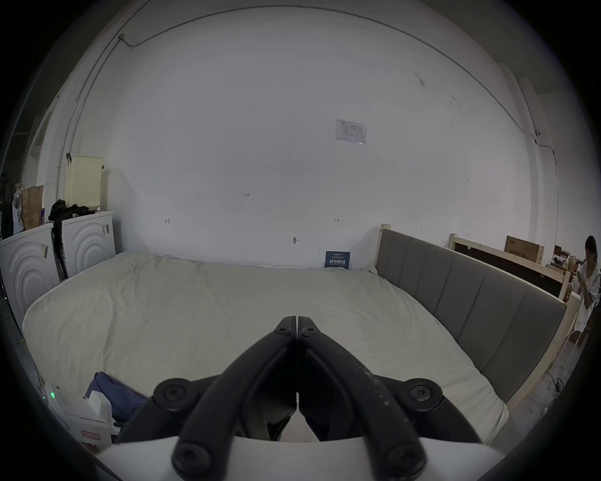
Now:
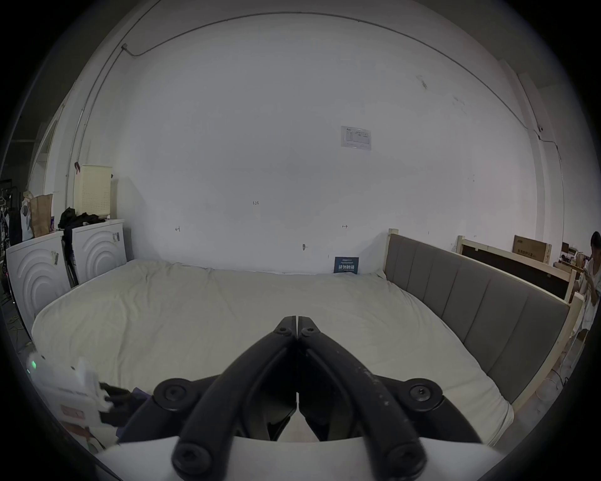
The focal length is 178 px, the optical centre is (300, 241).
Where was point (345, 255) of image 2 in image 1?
[336, 249]
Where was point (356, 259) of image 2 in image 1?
[347, 254]
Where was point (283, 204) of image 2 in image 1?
[274, 196]
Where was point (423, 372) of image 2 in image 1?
[419, 371]
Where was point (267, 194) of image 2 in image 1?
[259, 187]
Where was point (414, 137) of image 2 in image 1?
[409, 133]
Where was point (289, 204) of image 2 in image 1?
[280, 197]
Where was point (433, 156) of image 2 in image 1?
[428, 153]
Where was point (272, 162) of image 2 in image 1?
[264, 154]
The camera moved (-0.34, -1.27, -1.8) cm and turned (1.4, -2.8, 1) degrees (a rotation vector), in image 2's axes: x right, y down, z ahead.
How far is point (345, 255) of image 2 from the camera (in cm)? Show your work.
In image 1: (336, 249)
Lens distortion: small
Corrected for the turn = (336, 249) rotated by (-1.4, 2.8, -1) degrees = (345, 253)
Parallax in y = 253 − 255 = -2 px, too small to triangulate
Depth ≈ 122.9 cm
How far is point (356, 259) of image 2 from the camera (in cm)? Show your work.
In image 1: (347, 254)
Lens distortion: small
Corrected for the turn = (347, 254) rotated by (-1.4, 2.8, -1) degrees = (357, 258)
Parallax in x = 357 − 356 = 1 px, too small to triangulate
Depth ≈ 123.6 cm
